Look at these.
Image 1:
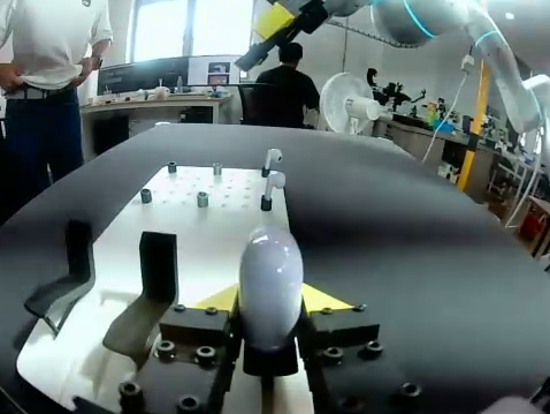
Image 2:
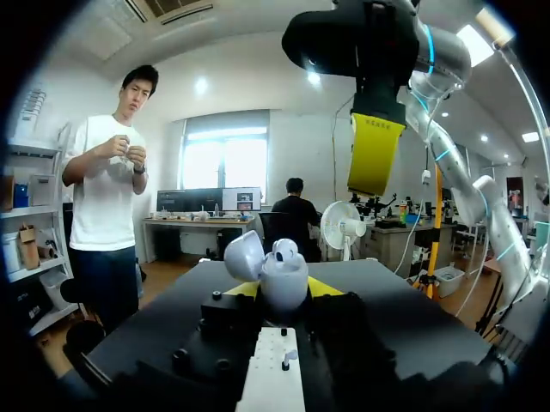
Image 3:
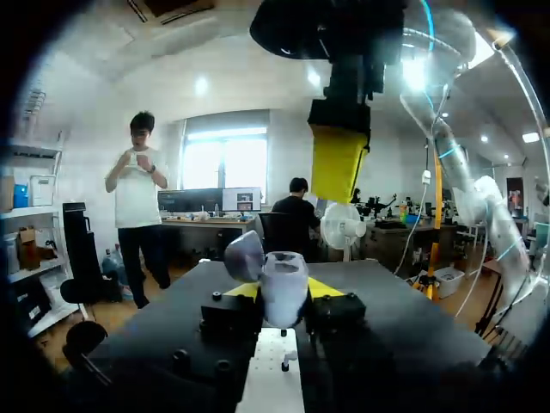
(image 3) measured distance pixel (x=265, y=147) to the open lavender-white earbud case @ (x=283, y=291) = 297.1 centimetres
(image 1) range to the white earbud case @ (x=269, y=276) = 7.5 centimetres
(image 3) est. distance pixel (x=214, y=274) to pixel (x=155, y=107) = 311.0 centimetres
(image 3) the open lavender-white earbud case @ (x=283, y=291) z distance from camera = 8.5 centimetres
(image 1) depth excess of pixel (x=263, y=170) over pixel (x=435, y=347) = 18.8 centimetres
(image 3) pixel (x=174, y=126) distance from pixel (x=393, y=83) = 377.2 centimetres
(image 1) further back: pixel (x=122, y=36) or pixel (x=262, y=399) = pixel (x=122, y=36)
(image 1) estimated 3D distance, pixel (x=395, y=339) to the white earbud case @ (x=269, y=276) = 10.1 centimetres
